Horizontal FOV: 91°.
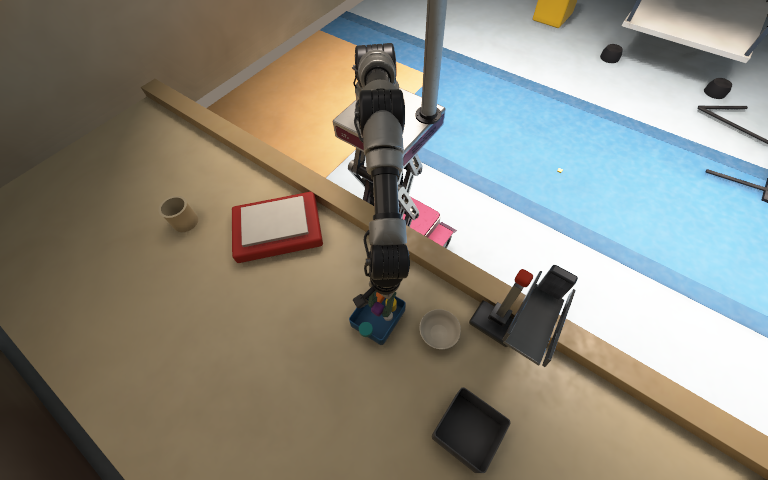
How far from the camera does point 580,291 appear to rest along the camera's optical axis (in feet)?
7.017

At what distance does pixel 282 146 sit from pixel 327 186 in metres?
1.612

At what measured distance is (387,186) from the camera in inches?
29.97

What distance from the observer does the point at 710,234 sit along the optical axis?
230.4 centimetres

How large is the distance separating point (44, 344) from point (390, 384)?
3.491ft

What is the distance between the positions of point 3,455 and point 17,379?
2.318 feet

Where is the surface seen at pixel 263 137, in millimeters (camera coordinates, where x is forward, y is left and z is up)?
(2866, 922, 784)

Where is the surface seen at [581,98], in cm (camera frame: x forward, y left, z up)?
(301.4, -158.8, 113.8)

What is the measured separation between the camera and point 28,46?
2129 millimetres

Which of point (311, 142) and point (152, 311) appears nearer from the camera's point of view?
point (152, 311)

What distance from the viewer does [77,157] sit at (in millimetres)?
1568

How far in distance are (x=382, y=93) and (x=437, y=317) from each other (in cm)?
66.4

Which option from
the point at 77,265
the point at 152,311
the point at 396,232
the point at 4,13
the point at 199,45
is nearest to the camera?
the point at 396,232

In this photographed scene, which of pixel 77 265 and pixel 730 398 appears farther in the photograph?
pixel 730 398

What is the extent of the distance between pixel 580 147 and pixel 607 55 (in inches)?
45.13

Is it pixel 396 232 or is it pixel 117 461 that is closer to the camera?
pixel 396 232

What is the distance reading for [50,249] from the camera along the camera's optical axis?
1329 mm

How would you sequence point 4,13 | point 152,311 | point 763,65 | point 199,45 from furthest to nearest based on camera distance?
point 763,65 → point 199,45 → point 4,13 → point 152,311

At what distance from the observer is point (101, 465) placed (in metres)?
1.748

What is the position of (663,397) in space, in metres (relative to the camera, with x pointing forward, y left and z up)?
(0.973, -0.726, -0.409)

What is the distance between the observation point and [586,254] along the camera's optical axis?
7.427 ft

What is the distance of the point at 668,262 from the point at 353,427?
7.110ft

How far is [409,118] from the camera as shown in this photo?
128.7cm
